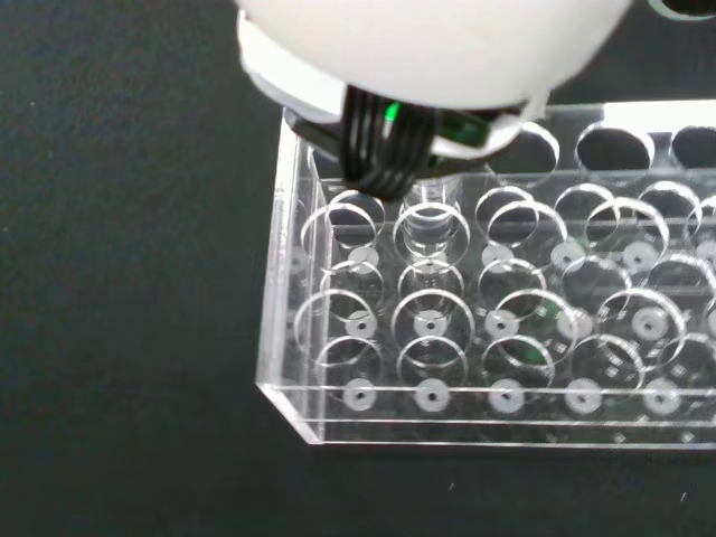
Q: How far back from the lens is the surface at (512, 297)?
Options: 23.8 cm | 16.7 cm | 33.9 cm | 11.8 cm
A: 23.8 cm
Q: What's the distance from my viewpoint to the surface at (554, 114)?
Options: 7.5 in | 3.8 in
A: 7.5 in
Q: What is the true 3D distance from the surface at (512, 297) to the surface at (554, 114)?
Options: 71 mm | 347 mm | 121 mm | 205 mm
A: 71 mm
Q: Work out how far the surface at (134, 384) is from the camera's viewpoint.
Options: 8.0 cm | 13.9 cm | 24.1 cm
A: 24.1 cm
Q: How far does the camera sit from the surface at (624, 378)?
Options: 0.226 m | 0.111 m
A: 0.226 m
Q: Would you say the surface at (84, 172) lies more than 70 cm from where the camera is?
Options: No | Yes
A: No
